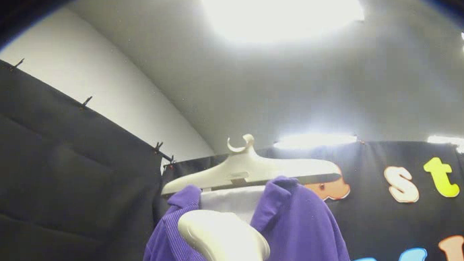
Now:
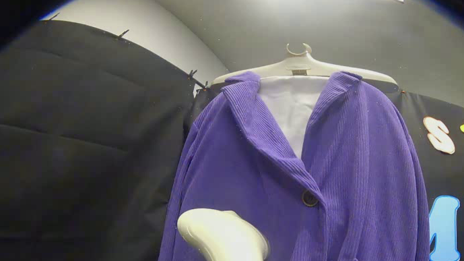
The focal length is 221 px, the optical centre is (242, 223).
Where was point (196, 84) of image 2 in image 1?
[163, 158]
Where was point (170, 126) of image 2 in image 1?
[140, 209]
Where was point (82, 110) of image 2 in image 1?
[56, 198]
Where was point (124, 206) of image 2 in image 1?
out of view
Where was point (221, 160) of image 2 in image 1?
out of view
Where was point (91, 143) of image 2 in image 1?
[68, 232]
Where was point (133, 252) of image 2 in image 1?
out of view
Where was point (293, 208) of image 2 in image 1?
out of view
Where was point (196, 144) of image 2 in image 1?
out of view
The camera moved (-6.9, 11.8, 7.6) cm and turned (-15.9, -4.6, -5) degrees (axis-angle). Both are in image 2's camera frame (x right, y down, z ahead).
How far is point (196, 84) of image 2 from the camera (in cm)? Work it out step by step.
Same point in image 1: (163, 158)
Lens distortion: too large to triangulate
Depth by eye ≈ 114.6 cm
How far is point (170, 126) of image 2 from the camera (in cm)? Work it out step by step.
Same point in image 1: (140, 209)
Lens distortion: too large to triangulate
Depth by eye ≈ 93.5 cm
